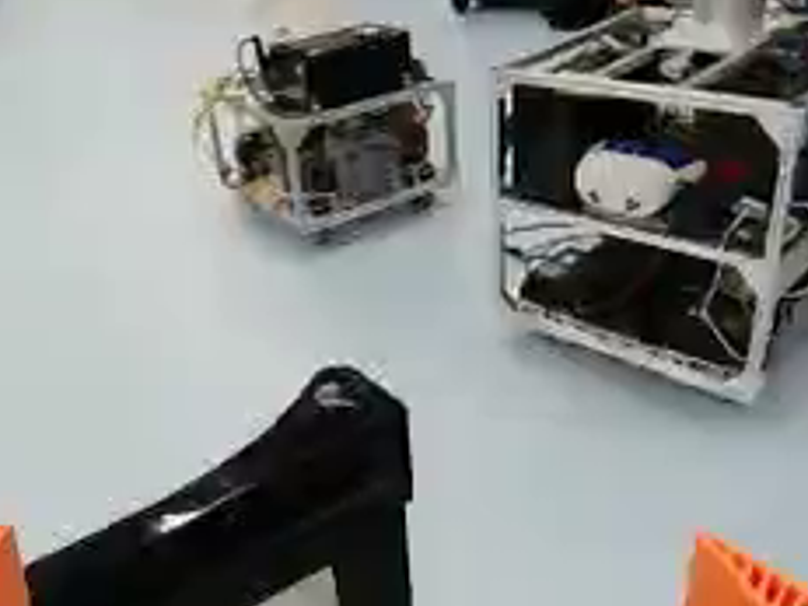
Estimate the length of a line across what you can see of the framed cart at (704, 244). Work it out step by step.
Physical span ≈ 54.3 cm
Endpoints: (702, 386), (708, 64)
Span in pixels = √((708 - 702)² + (386 - 64)²) = 322 px
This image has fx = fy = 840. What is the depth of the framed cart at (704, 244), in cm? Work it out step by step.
Distance from the camera = focal length · physical span / span in pixels = 840 · 54.3 / 322 = 141.7 cm
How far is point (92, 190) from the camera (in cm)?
275.4
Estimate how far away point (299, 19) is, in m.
2.177
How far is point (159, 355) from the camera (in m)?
1.843
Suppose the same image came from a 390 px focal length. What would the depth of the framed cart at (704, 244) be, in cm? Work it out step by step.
Distance from the camera = focal length · physical span / span in pixels = 390 · 54.3 / 322 = 65.8 cm
